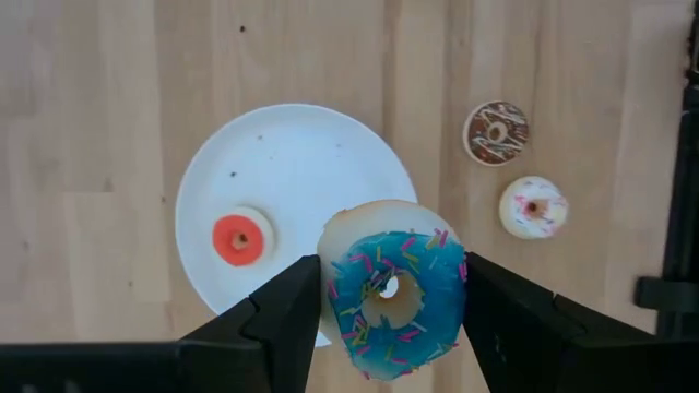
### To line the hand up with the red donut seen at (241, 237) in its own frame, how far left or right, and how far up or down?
In the tool frame, pointing the fingers straight at the red donut seen at (241, 237) calls for a shift of 0.10 m left and 0.07 m down.

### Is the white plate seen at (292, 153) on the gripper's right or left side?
Looks like left.

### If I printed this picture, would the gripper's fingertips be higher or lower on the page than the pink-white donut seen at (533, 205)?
In the picture, the gripper's fingertips appear lower than the pink-white donut seen at (533, 205).

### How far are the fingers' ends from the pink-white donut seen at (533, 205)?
Distance is 0.21 m.

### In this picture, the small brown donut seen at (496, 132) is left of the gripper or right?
right

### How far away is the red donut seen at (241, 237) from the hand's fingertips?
About 0.20 m from the red donut seen at (241, 237).

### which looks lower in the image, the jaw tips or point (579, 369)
Point (579, 369) is lower in the image.

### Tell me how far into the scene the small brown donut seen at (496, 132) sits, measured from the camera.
It's about 0.26 m away.

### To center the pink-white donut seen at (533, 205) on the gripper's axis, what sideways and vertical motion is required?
The sideways and vertical offset from the gripper's axis to the pink-white donut seen at (533, 205) is 0.13 m right and 0.04 m down.

